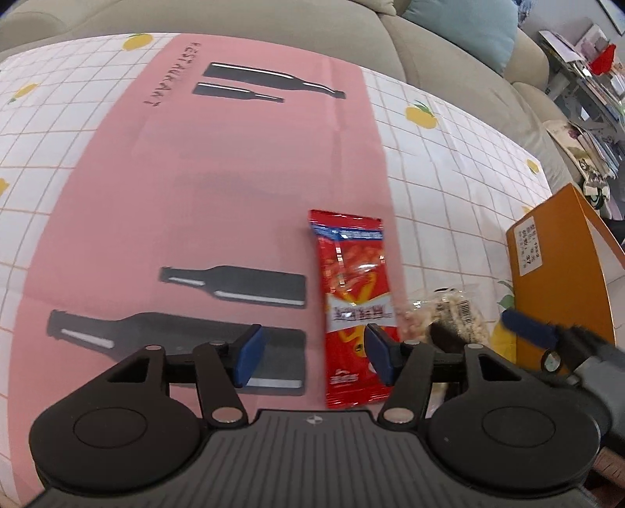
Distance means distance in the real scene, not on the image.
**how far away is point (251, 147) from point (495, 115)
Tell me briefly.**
As the crow flies, point (495, 115) to point (251, 147) is 58.9 cm.

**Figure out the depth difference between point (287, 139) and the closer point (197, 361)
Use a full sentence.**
Measured from the camera, point (287, 139) sits behind point (197, 361) by 16.9 cm.

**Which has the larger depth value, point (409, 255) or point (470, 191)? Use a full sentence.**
In terms of distance to the camera, between point (409, 255) and point (470, 191) the larger belongs to point (470, 191).

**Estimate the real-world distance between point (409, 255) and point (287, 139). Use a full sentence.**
Taking depth into account, point (409, 255) and point (287, 139) are 15.2 cm apart.

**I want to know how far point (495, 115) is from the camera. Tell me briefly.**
Point (495, 115) lies at roughly 50.8 cm from the camera.

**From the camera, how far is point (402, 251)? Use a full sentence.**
The estimated depth of point (402, 251) from the camera is 23.8 cm.

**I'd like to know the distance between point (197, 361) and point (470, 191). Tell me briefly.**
The distance from point (197, 361) to point (470, 191) is 34.7 cm.

